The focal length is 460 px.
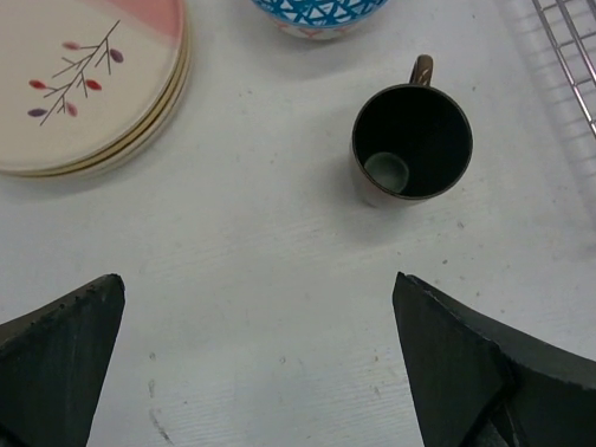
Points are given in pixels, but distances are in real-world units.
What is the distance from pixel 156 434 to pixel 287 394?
97 millimetres

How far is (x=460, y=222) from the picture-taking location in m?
0.342

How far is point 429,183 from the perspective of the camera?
0.979 feet

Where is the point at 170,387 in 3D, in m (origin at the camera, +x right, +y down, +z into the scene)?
(-0.091, 0.117, 0.322)

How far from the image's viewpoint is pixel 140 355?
32.5 centimetres

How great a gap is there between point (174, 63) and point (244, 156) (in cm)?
8.2

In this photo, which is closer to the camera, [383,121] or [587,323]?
[383,121]

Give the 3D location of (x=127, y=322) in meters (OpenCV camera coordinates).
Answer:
(-0.125, 0.072, 0.329)

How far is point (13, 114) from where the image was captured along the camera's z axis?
1.028ft

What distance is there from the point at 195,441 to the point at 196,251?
0.134m

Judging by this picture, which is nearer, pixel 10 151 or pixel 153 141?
pixel 10 151

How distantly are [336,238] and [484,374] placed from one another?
0.821 ft

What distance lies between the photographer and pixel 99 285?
0.136 meters

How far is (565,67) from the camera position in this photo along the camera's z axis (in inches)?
14.01

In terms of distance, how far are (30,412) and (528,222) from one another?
1.109ft

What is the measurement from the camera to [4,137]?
31.0 cm

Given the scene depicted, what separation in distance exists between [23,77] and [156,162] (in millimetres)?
108

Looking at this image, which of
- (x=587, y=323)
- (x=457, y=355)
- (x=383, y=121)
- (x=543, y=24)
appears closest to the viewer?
(x=457, y=355)

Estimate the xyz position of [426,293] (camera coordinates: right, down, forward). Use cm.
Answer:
(3.5, 1.9, 12.8)

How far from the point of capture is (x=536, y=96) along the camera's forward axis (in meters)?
0.357

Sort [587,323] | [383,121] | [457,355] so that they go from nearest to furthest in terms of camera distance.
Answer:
[457,355], [383,121], [587,323]

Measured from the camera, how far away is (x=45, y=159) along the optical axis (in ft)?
1.008

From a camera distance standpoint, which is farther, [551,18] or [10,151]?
[551,18]
